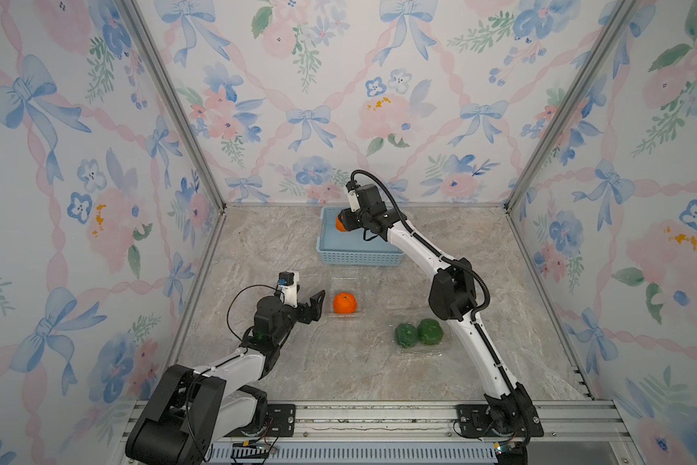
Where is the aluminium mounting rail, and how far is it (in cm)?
(554, 438), 74.3 cm
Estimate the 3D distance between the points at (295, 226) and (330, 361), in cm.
52.6
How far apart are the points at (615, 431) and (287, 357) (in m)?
0.847
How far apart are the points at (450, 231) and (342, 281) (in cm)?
46.5
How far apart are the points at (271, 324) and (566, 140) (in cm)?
103.2
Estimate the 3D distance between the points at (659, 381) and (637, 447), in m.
0.195
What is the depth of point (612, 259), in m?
0.790
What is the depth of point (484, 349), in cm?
67.1
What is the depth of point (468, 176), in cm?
116.4
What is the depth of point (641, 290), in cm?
69.8
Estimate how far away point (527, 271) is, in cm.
104.5
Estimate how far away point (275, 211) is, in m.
1.211
